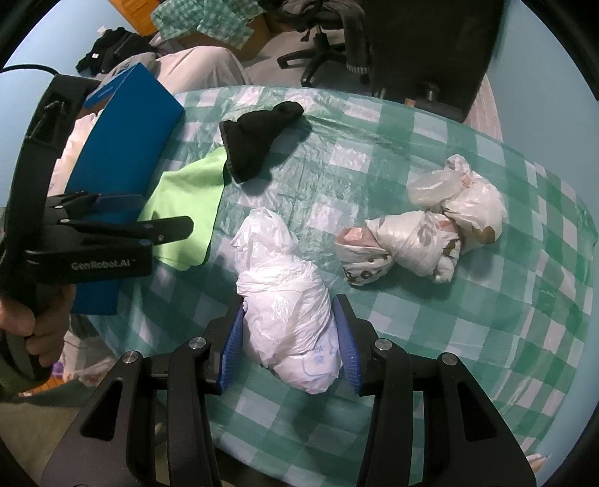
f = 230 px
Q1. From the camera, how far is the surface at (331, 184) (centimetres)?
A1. 19.1 centimetres

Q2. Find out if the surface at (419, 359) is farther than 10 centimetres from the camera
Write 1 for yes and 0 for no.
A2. 0

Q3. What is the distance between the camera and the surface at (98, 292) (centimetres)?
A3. 20.2 centimetres

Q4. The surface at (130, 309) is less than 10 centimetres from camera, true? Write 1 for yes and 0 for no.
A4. 0

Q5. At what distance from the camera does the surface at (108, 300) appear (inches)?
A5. 8.6 inches

